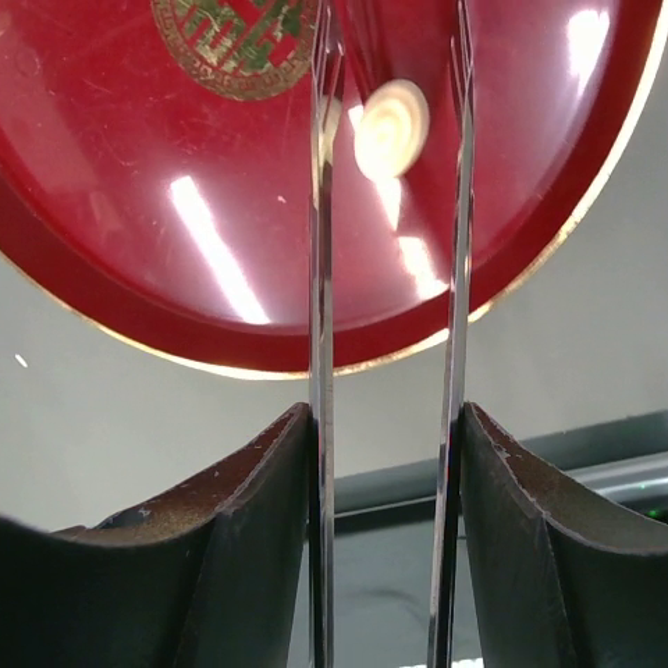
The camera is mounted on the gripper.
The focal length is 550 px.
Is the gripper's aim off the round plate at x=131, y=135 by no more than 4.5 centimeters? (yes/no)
No.
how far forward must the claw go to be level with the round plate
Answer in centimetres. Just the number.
13.8
